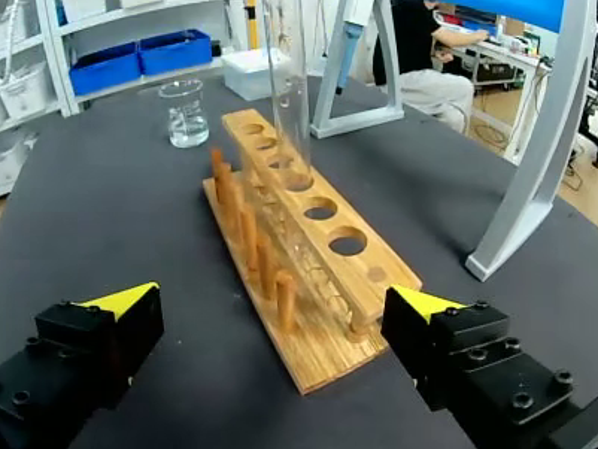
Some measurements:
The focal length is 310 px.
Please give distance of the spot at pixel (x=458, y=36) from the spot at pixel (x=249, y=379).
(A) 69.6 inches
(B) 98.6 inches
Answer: (A)
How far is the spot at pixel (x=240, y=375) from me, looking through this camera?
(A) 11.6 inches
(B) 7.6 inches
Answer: (B)
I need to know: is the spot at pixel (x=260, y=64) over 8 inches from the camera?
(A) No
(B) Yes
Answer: (B)
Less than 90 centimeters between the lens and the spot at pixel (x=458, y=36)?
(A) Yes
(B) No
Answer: (B)
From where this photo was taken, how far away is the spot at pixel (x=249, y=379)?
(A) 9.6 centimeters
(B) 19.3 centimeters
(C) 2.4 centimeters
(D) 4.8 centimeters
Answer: (B)
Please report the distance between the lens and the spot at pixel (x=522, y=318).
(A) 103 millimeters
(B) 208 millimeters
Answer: (B)
